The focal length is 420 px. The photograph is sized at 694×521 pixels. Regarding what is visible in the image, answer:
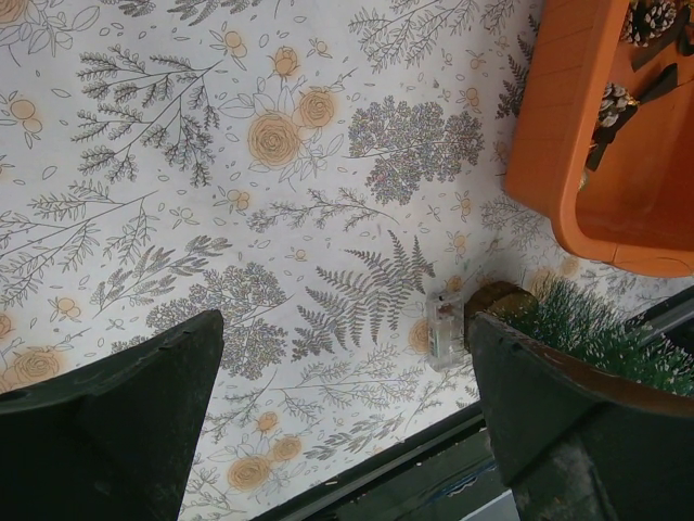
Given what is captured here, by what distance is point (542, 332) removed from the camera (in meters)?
0.35

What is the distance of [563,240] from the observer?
0.31m

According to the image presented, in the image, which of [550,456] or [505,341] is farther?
[505,341]

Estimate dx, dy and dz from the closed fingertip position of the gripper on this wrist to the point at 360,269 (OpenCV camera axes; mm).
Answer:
(13, -15, 228)

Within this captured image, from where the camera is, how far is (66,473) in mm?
67

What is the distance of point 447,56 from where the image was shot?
349 mm

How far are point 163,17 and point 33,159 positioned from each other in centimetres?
12.3

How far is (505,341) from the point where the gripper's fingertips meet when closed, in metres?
0.06

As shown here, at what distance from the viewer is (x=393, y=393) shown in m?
0.43

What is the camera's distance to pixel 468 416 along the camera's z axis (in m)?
0.49

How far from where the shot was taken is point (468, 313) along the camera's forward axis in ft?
1.40

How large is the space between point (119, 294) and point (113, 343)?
4.0 cm

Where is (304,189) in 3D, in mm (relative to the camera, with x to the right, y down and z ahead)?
(-35, -60, 337)

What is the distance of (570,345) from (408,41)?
26.8 centimetres

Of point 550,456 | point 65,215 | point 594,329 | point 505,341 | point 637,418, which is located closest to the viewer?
point 637,418

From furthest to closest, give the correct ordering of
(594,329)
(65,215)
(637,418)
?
1. (594,329)
2. (65,215)
3. (637,418)

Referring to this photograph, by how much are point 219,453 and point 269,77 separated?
320 millimetres

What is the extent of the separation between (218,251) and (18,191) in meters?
0.13

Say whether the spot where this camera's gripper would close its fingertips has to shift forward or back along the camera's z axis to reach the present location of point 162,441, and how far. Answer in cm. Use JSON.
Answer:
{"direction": "back", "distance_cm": 4.9}

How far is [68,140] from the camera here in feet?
0.89

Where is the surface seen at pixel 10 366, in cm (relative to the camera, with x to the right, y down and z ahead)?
(-24.1, 7.2, 29.8)

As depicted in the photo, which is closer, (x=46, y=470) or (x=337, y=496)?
(x=46, y=470)

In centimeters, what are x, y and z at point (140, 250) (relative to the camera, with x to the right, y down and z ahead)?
(-15.2, -1.0, 30.6)

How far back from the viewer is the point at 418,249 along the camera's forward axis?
392 mm

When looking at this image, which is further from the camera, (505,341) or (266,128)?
(266,128)

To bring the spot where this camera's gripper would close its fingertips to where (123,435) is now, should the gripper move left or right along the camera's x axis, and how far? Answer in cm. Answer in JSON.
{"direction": "left", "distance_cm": 4.3}

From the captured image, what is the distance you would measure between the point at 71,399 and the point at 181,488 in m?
0.06
